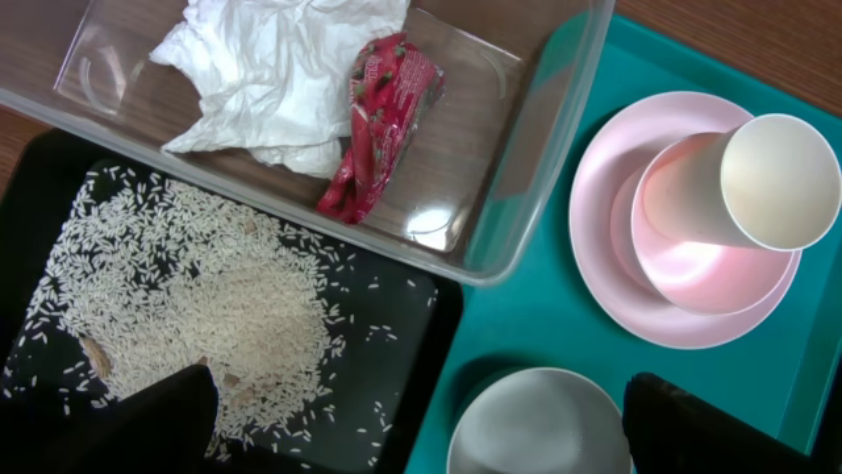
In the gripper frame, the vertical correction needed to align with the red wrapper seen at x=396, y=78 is 4.5 cm up.
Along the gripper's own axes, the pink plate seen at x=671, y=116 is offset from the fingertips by 19.0 cm right, 1.3 cm up and 26.1 cm forward.
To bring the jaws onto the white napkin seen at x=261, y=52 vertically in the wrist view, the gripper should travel 6.0 cm up.
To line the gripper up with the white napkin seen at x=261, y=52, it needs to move 9.9 cm left.
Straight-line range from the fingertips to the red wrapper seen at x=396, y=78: 21.2 cm.
